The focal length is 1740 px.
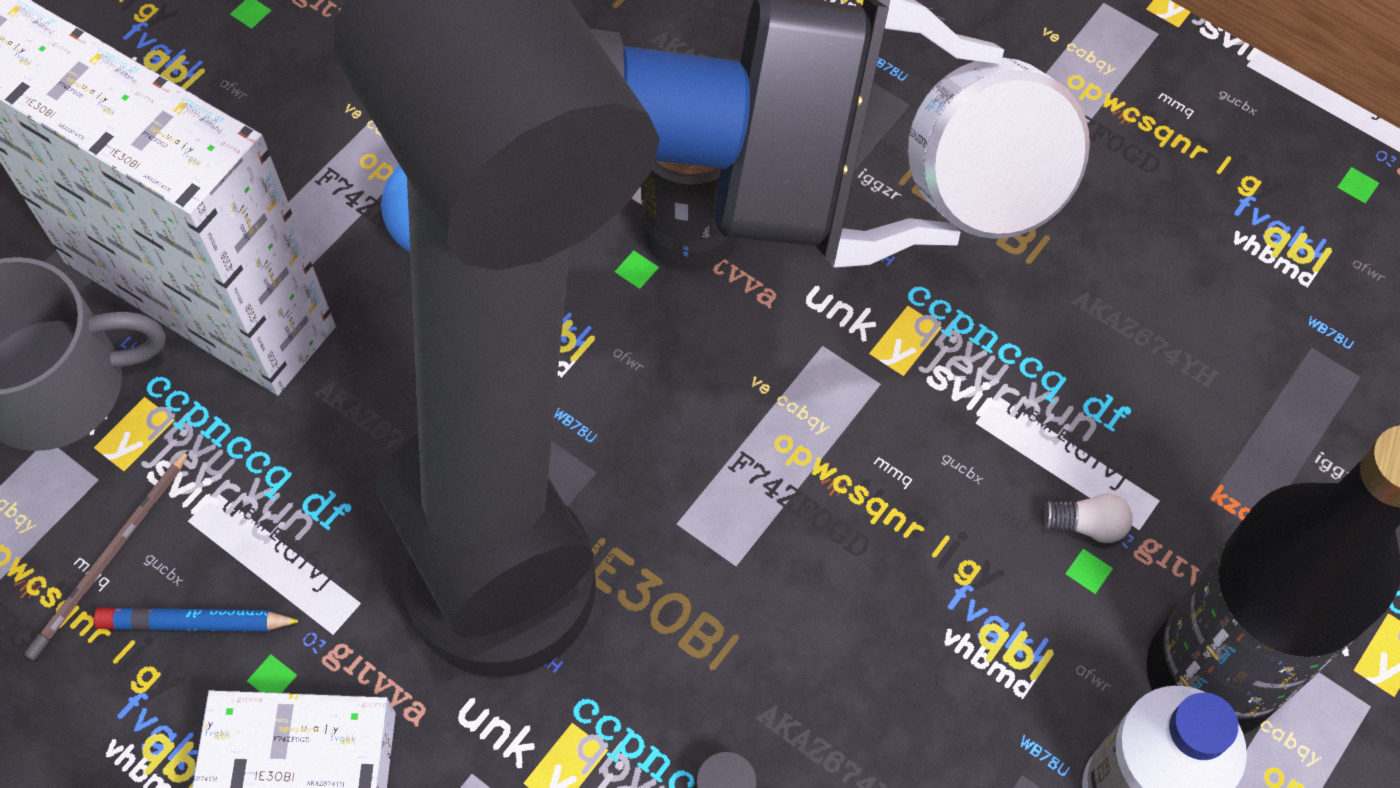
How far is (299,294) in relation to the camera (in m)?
1.019

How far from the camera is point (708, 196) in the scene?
1021 mm

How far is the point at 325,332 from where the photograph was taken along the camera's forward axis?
107.4 centimetres

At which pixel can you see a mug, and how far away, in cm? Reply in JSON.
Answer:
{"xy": [41, 343], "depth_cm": 107.2}

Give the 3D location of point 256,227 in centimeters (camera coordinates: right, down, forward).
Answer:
(-23.9, -9.0, 93.7)

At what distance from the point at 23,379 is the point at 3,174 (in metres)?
0.156

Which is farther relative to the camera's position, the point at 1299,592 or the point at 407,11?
the point at 1299,592

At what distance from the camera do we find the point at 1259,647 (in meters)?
0.845

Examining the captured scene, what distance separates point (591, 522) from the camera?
1.027 metres

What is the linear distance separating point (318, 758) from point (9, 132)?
37.8 centimetres

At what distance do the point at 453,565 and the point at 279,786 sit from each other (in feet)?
0.547

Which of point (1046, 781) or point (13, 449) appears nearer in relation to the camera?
point (1046, 781)

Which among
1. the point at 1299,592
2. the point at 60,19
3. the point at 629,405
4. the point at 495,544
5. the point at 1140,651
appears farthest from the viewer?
the point at 629,405

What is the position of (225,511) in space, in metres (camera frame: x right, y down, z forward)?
(-0.281, 0.070, 1.029)

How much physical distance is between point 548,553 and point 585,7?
471 millimetres

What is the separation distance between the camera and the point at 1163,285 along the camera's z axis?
3.610 ft

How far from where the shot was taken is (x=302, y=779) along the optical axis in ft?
3.039

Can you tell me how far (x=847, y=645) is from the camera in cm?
99.5

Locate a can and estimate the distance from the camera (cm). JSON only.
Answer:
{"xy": [998, 148], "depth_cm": 84.3}
